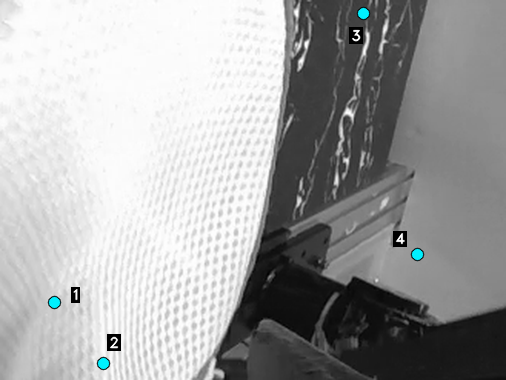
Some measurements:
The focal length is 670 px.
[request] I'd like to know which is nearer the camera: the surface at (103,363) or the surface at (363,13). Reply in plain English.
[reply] Looks like the surface at (103,363).
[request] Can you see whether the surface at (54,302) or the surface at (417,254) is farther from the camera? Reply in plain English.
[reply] The surface at (417,254) is the farther one.
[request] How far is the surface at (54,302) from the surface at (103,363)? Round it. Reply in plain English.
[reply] Roughly 3 cm.
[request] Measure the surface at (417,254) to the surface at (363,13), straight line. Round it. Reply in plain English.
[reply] I get 33 cm.
